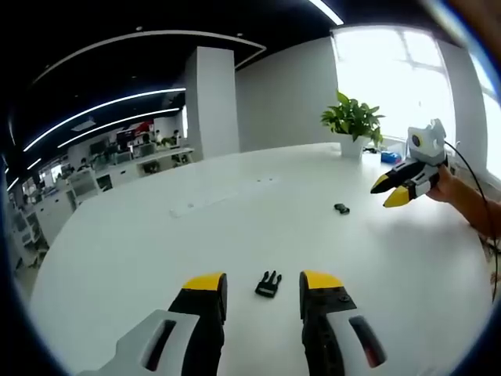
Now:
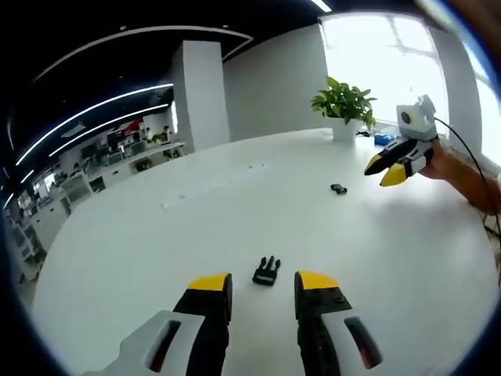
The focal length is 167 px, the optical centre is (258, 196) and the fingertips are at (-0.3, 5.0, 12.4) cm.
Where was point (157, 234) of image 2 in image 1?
[164, 240]
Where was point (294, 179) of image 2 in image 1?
[301, 196]
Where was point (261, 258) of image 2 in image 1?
[264, 273]
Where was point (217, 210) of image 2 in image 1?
[224, 221]
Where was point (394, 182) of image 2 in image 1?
[398, 203]
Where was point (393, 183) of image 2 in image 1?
[396, 205]
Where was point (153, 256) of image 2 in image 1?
[158, 261]
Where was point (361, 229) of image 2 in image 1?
[364, 246]
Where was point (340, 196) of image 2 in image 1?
[343, 215]
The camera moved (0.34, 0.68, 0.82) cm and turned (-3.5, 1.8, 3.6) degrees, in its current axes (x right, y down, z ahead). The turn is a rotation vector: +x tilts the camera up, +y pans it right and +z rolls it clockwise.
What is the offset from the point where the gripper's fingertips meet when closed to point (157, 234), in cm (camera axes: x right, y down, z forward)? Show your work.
In image 1: (164, 240)
Lens distortion: too large to triangulate
Estimated depth: about 21.2 cm
Right of the camera: about -15.1 cm
Down from the camera: about 5.6 cm
From the fingertips = (right, down, depth) - fingertips = (-15.1, 5.6, 21.2) - (-0.3, 5.0, 12.4) = (-14.8, 0.6, 8.8) cm
Is that point where the fingertips would close? no
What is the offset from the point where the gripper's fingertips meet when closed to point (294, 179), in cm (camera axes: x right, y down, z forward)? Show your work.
In image 1: (301, 196)
Lens distortion: small
Without the rotation = (301, 196) rotated by (3.5, -1.8, -3.6) degrees = (295, 183)
Shift in y = 183 - 179 = 4 px, too small to triangulate
Estimated depth: about 33.9 cm
Right of the camera: about 7.6 cm
Down from the camera: about -3.6 cm
From the fingertips = (right, down, depth) - fingertips = (7.6, -3.6, 33.9) - (-0.3, 5.0, 12.4) = (7.9, -8.6, 21.5) cm
Is that point where the fingertips would close? no
